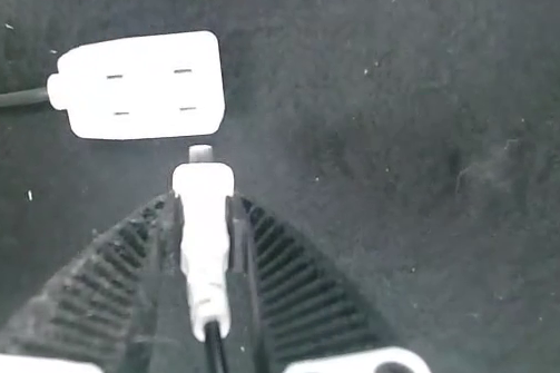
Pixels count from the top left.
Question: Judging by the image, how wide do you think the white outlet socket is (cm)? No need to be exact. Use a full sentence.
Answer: The width across the white outlet socket works out to 3 cm.

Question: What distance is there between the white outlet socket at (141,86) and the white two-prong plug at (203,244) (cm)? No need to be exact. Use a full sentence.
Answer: A straight line from the white outlet socket to the white two-prong plug would be 6 cm long.

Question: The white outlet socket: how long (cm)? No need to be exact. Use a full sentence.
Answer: The estimate for the length of the white outlet socket is 5 cm.

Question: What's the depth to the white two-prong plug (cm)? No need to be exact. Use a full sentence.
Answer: The distance from the camera to the white two-prong plug comes out to 12 cm.

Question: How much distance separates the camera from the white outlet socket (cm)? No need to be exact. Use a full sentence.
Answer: The white outlet socket lies at roughly 16 cm from the camera.

